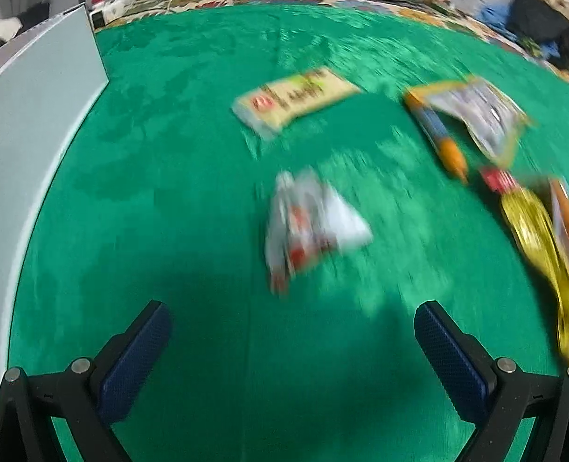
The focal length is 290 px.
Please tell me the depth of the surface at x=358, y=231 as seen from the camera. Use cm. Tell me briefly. About 13.7 cm from the camera.
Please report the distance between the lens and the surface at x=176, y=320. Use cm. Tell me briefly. 12.7 cm or so.
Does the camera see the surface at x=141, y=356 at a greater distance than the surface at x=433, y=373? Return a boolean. False
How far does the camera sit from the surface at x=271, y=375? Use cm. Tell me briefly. Approximately 11.5 cm.
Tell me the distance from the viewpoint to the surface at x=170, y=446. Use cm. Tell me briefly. That's 9.5 cm.
